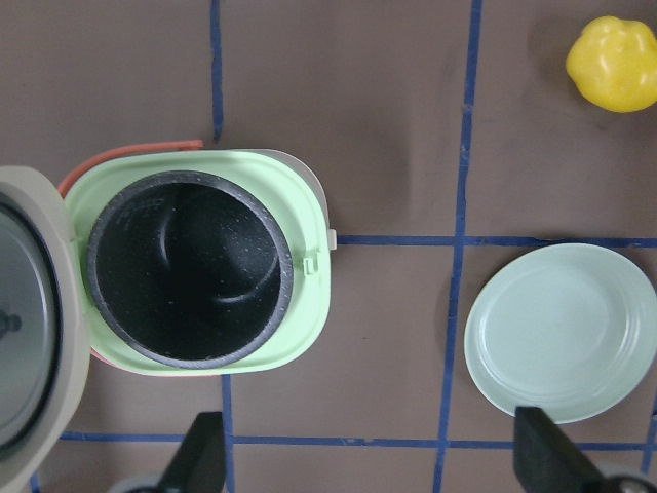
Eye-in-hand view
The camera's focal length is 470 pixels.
Input: Give me the range from the camera to the pot @ (185, 268). Use m.
Output: About 0.427 m from the camera.
Input: how far behind pixel (332, 194), depth-wise, is pixel (161, 458) in m?
Output: It's 0.075 m deeper.
Input: Next: pixel (225, 375) or pixel (307, 228), which is closer to the camera?
Output: The nearer one is pixel (307, 228).
Input: Of pixel (590, 146) and pixel (28, 216), which has the smaller depth?
Output: Pixel (28, 216) is closest.
Input: I'd like to know the distance between pixel (225, 375) and the pot @ (185, 268). Use m.
Output: About 0.163 m, straight-line.
Input: From this vantage point, how far off is pixel (498, 330) in m?
Output: I'd estimate 0.500 m.
Input: Pixel (332, 194) to pixel (161, 458), how far in m?
Output: It comes to 0.371 m.
Input: Pixel (498, 330) is how far from pixel (590, 146) in m?
Output: About 0.206 m, straight-line.
